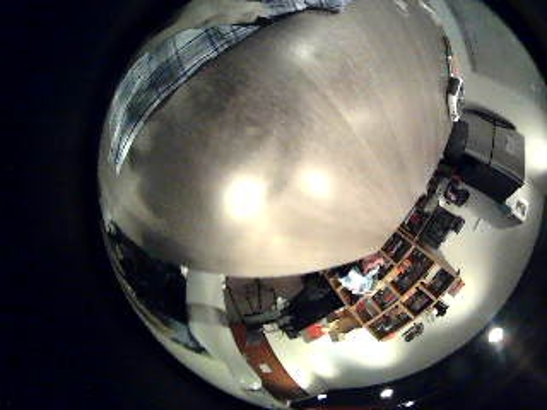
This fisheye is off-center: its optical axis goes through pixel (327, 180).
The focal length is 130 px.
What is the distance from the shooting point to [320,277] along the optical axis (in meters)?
1.764

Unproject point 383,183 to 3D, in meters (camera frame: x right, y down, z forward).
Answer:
(0.121, 0.007, 0.267)

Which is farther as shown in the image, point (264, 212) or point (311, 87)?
point (264, 212)

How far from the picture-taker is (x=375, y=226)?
34.4 centimetres

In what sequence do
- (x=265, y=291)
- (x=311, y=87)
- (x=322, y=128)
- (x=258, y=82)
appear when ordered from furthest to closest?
(x=265, y=291)
(x=322, y=128)
(x=311, y=87)
(x=258, y=82)

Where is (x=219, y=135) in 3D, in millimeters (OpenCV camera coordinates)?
(-100, -41, 92)

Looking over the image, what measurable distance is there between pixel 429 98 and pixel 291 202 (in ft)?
1.370

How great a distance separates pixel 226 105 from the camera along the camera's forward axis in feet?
0.276

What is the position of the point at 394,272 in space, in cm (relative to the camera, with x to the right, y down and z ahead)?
(92.1, 128.8, 142.3)

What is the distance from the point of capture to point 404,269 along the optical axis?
135.4 cm

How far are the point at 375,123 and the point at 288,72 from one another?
0.142 m

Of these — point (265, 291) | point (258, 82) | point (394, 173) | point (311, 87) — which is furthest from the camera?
point (265, 291)

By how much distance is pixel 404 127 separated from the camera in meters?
0.228

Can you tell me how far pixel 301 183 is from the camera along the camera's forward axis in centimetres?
16.1

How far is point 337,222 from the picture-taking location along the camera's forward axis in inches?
9.33

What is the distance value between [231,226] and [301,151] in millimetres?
129

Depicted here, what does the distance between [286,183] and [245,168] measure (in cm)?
5.0

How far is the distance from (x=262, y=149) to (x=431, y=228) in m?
2.189

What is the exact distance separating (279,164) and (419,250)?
2114mm

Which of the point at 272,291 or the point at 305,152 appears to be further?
the point at 272,291

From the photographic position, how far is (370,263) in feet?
3.900

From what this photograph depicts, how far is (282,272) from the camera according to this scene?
8.68 inches

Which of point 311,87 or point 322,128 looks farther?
point 322,128
